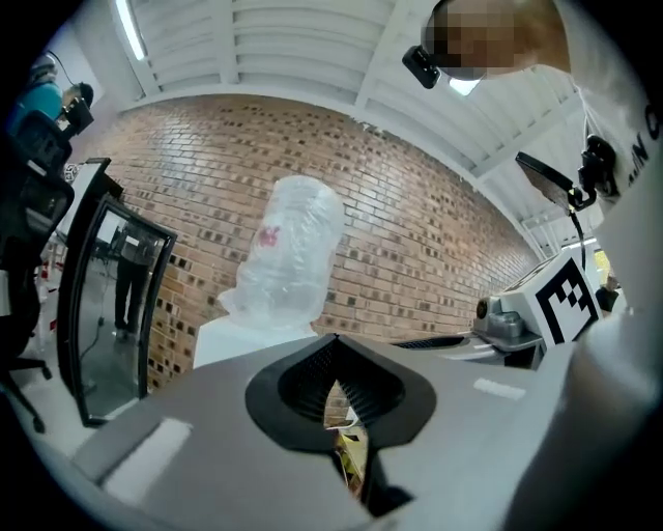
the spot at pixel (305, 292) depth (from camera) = 39cm.
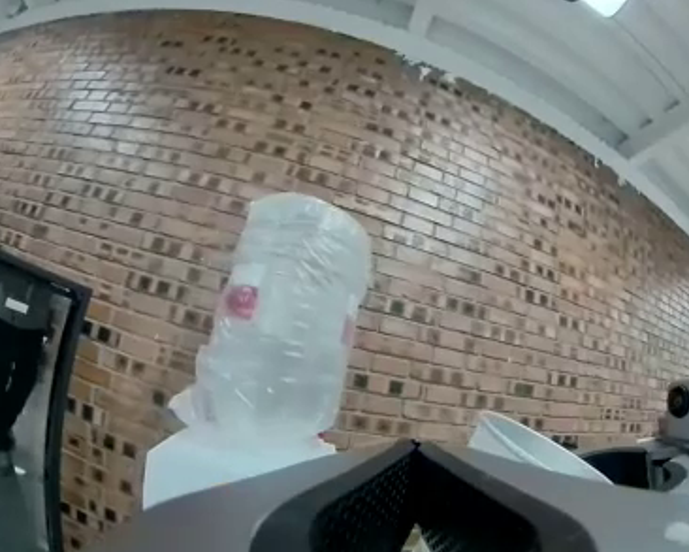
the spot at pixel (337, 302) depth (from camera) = 48cm.
